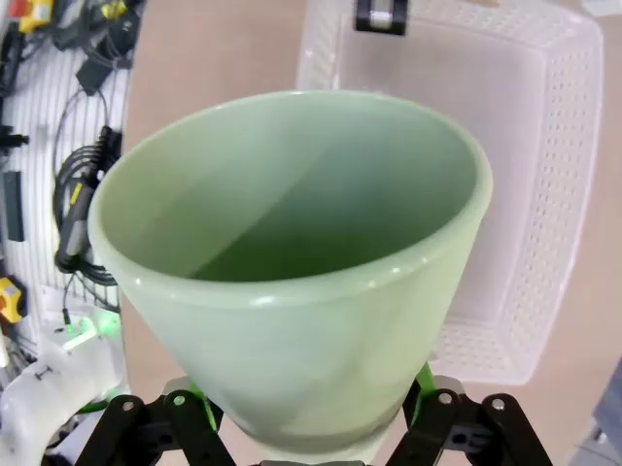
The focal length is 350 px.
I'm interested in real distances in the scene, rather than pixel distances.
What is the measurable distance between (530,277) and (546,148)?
4.68 inches

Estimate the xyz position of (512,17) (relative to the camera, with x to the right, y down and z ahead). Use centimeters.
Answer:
(14.8, -16.9, 19.2)

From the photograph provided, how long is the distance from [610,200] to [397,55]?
0.25 m

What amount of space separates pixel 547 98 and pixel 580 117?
6.3 centimetres

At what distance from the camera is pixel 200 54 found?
28.9 cm

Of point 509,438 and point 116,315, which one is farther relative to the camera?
point 116,315

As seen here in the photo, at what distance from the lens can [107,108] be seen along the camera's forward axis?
0.46m

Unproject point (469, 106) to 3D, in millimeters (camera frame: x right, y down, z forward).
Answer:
(132, -118, 262)

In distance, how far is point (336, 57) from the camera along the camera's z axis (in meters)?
0.27

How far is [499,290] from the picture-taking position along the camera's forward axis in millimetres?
293

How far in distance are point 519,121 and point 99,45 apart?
1.896ft

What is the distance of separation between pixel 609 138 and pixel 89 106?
706 mm

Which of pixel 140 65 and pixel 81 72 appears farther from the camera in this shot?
pixel 81 72

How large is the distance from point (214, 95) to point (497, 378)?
1.125ft

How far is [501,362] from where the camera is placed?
0.25 metres

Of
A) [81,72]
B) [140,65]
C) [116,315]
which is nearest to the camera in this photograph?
[140,65]

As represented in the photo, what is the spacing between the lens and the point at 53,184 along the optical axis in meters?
0.52

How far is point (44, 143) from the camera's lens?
1.659 feet

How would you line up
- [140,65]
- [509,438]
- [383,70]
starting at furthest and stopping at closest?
[140,65] → [383,70] → [509,438]

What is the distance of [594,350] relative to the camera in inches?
11.28

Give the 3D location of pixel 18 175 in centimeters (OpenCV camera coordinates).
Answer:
(-60.5, -14.4, 53.1)

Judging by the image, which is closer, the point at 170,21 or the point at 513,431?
the point at 513,431

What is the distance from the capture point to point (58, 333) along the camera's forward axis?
52.0 cm
